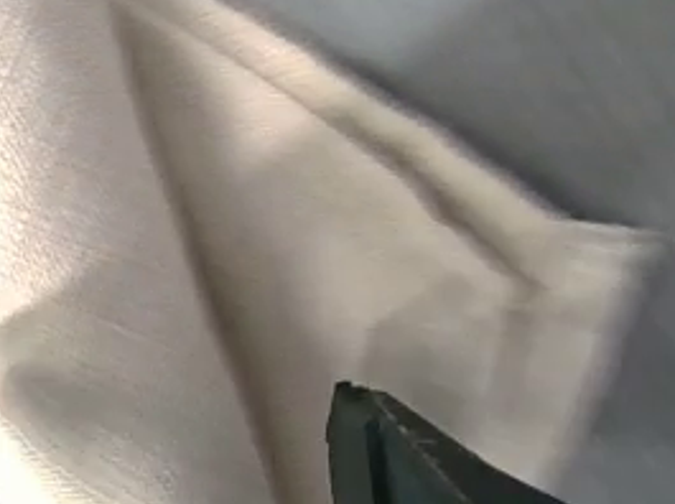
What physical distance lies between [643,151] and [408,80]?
3.2 centimetres

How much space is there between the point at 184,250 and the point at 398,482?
5.9 centimetres

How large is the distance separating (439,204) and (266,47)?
0.04 m

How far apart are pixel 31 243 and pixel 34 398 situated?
0.02m

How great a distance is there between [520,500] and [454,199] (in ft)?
0.19

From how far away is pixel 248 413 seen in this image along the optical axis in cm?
16.6

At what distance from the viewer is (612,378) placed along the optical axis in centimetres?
14.6

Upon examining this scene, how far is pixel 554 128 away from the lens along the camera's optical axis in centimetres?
13.9

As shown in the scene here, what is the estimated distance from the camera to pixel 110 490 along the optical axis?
0.15 metres

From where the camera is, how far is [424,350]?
6.23 inches

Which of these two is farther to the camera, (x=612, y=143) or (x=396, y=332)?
(x=396, y=332)

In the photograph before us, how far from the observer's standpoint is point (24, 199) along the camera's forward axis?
0.481ft

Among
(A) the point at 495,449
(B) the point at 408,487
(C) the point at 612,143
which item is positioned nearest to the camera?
(B) the point at 408,487

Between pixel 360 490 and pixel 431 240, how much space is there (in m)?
0.04

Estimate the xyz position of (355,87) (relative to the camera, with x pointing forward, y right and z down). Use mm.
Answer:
(148, 2, -24)

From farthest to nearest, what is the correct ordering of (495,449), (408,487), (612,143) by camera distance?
(495,449) → (612,143) → (408,487)

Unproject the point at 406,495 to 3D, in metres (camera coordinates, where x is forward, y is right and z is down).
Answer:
(0.115, 0.008, 0.028)

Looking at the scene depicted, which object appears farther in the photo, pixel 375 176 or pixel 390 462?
pixel 375 176

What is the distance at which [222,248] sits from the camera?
0.17 metres

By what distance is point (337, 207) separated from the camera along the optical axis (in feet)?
0.51

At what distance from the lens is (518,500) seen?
0.10 m

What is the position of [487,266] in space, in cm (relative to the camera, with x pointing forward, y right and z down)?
(14.8, 2.1, 0.2)
